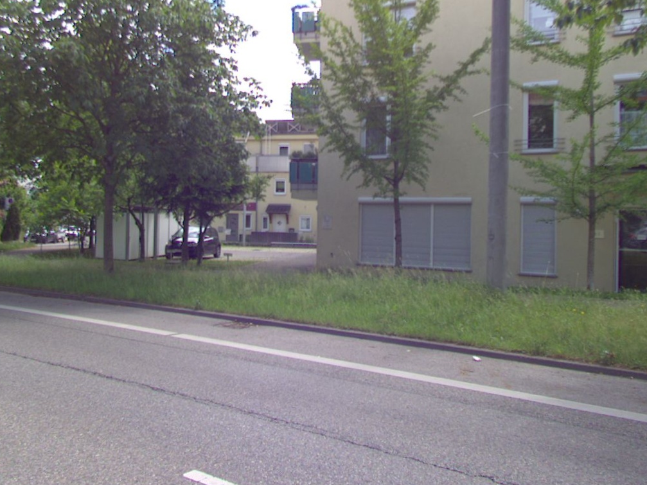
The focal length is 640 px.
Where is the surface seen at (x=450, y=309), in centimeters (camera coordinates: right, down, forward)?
(179, 92, 942)

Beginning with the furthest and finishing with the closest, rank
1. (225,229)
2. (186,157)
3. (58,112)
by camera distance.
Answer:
1. (225,229)
2. (58,112)
3. (186,157)

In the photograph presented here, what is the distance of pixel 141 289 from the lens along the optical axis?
12455 millimetres

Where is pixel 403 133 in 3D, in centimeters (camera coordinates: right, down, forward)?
(198, -266, 1624)

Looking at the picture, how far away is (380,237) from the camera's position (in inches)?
793

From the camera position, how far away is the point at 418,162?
1584 cm

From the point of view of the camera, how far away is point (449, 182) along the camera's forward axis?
1897 centimetres

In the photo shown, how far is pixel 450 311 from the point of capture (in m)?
9.40

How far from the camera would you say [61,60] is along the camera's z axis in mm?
11012

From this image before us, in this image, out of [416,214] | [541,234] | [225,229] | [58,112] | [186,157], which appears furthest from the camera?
[225,229]

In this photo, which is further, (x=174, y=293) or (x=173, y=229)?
(x=173, y=229)

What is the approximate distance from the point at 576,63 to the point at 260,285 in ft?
26.9

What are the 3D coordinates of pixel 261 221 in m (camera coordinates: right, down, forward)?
(-5.07, -1.68, 51.06)

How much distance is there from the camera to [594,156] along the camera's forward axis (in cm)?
1384

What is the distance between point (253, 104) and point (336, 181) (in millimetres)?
8072

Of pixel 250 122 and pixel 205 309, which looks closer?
pixel 205 309

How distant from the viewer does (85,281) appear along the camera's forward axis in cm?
1372

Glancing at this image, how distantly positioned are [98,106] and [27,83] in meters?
2.37

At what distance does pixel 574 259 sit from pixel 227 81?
406 inches

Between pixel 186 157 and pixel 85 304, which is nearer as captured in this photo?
pixel 85 304

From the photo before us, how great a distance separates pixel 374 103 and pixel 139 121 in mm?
5928

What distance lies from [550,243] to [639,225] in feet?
6.99

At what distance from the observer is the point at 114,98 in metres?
14.1
